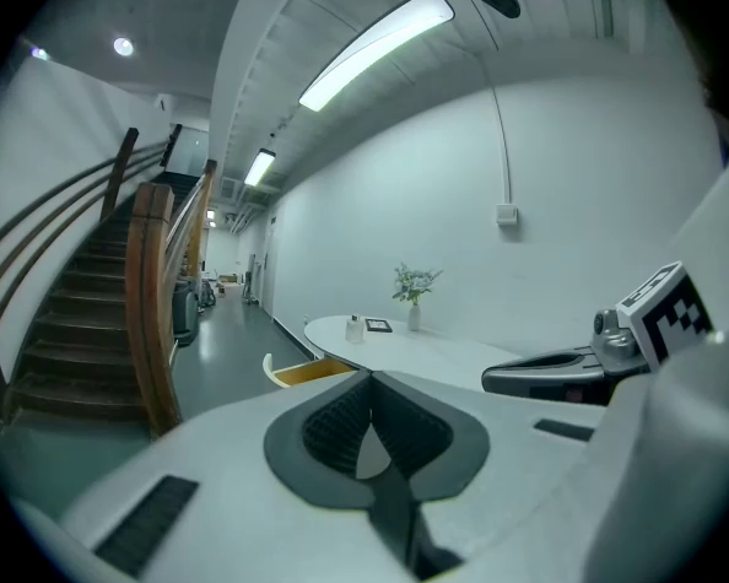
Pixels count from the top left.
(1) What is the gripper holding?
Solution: Nothing; its jaws are empty.
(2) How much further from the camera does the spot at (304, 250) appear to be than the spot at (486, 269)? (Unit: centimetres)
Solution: 130.0
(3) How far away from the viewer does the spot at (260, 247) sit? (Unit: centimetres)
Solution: 370.9
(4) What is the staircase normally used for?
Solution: It is used for walking up or down between floors.
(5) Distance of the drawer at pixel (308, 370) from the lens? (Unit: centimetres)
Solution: 70.9
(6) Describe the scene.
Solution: A gripper's dark jaws are in the foreground, with a white table against a pale wall behind them. The table holds a vase of greenery, a small bottle and a dark-framed flat item. On the left, a dark staircase with wooden posts rises beside a long hallway lit by ceiling lights.
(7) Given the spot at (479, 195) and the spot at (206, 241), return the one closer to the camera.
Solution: spot at (479, 195)
